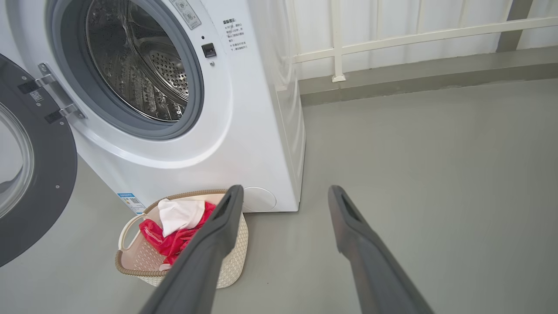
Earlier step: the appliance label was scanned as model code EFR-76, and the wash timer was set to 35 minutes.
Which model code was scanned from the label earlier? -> EFR-76
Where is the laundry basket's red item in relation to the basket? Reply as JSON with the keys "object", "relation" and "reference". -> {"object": "red item", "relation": "in", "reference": "basket"}
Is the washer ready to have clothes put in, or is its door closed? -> The washer's door is open, so clothes can be put in.
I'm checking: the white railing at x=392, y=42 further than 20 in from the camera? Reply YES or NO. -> YES
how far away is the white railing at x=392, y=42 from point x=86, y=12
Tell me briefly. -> The 3D distance between point x=86, y=12 and the white railing at x=392, y=42 comes to 51.5 in.
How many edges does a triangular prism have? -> A triangular prism has nine edges.
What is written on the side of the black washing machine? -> The machine is white, not black.
